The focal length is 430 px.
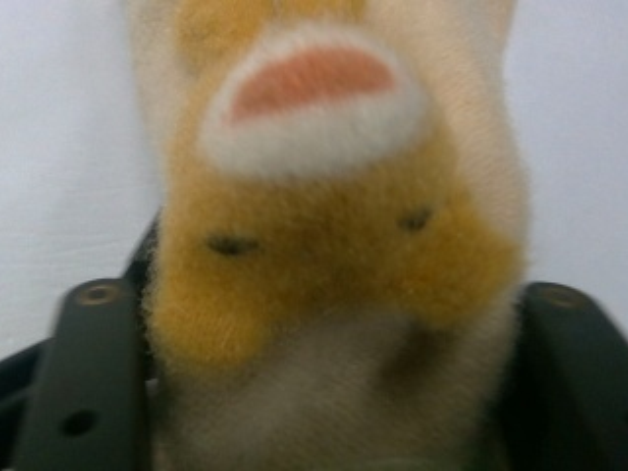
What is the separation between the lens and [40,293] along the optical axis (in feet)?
0.346

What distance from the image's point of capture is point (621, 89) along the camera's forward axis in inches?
5.28

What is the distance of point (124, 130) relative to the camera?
0.381ft

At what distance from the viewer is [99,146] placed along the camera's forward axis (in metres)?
0.115

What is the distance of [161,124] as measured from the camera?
0.103 m

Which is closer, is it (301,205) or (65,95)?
(301,205)

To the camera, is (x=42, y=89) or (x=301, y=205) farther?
(x=42, y=89)

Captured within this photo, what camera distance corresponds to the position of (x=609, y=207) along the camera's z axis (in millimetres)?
126

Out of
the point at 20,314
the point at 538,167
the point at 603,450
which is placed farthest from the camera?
the point at 538,167

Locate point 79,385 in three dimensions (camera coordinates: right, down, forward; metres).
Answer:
(-0.031, 0.020, 0.054)

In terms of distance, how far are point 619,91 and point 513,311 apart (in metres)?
0.097

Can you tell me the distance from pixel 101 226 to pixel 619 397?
4.42 inches

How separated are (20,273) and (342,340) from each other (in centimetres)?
8.8

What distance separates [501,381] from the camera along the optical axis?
0.077 m

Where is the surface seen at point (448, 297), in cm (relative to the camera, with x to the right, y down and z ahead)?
(2.3, 1.1, 7.5)

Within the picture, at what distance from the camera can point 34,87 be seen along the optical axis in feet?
0.381

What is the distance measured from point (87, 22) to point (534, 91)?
0.442 feet
